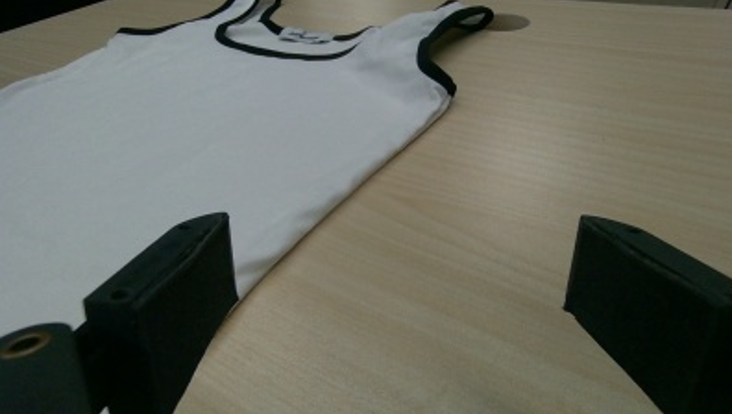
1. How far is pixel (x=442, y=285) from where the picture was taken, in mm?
about 155 mm
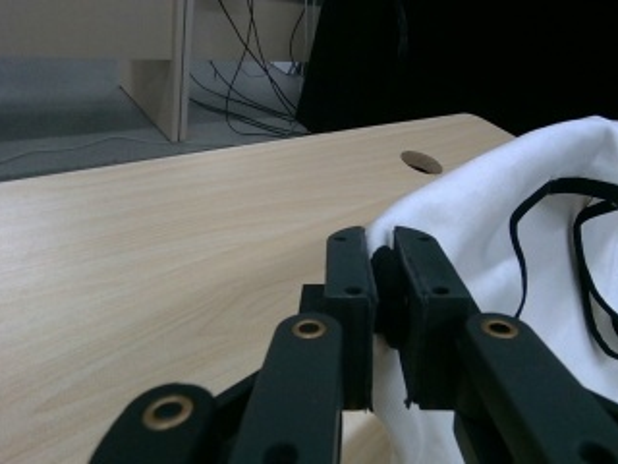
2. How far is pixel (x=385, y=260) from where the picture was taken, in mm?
about 99 mm
